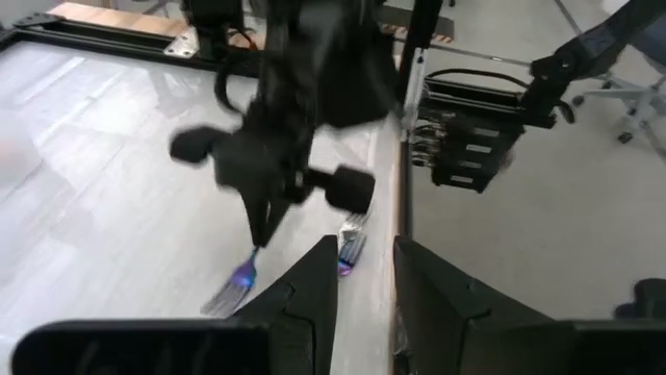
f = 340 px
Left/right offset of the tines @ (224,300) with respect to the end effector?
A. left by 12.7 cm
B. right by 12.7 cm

A.

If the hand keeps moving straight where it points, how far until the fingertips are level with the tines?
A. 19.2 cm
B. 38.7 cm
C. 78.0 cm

A.

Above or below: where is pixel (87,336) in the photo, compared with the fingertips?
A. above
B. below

B.

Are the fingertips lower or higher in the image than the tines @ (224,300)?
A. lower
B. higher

B.

